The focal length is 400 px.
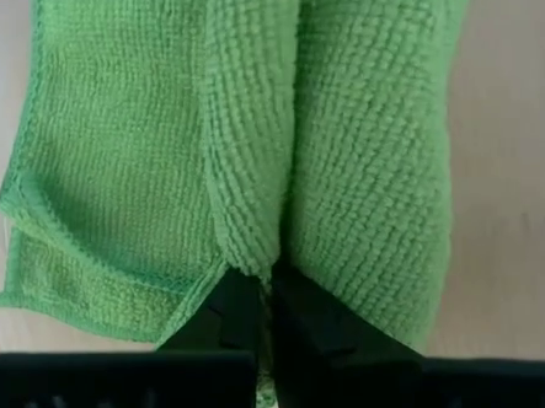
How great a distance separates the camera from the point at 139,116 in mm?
112

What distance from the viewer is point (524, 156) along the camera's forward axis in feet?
0.309

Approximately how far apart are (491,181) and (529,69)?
0.081 ft

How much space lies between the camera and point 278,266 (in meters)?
0.095

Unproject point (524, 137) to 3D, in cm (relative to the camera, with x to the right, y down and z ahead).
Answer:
(5.5, -1.5, 9.3)

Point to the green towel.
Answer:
[250, 231]

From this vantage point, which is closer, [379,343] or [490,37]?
[379,343]

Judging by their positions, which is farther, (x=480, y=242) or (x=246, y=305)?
(x=480, y=242)

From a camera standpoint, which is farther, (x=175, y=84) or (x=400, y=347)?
(x=175, y=84)

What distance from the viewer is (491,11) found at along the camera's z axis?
8.9 centimetres

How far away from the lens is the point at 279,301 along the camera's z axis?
83mm

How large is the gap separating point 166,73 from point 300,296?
71 millimetres

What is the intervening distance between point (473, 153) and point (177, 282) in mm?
84

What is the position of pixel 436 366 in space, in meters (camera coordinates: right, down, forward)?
(0.014, 0.014, 0.037)

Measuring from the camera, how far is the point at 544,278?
99 mm

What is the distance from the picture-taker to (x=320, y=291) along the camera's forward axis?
0.080 m

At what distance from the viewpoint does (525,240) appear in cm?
9.8

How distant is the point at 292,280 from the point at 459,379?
0.052 meters
